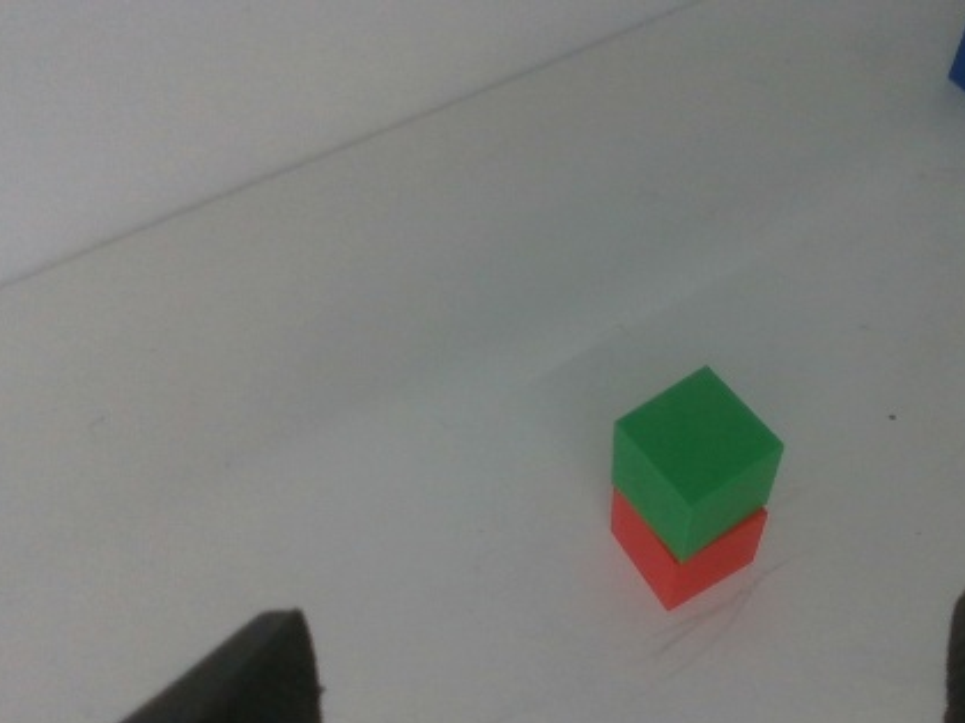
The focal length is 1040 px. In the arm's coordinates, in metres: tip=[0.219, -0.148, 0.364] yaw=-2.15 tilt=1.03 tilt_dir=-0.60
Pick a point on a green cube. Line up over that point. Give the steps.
Green cube: at (697, 451)
Going straight down, the gripper lands: below the picture
Offset right in the picture ≈ 0.034 m
Offset up in the picture ≈ 0.186 m
Picture right, in the arm's axes = (cos(yaw), sin(yaw)) = (cos(-2.15), sin(-2.15)) = (-0.547, -0.837)
Picture up, in the arm's axes = (-sin(yaw), cos(yaw)) = (0.837, -0.547)
Move = offset right × picture right + offset up × picture up = 0.034 × (-0.547, -0.837) + 0.186 × (0.837, -0.547) = (0.137, -0.130) m
Target = tip + move = (0.219, -0.148) + (0.137, -0.130) = (0.356, -0.278) m
Distance to move = √(0.137² + (-0.130)²) = 0.189 m
Already lined up (within 0.02 m)? 0.189 ≥ 0.02, so no
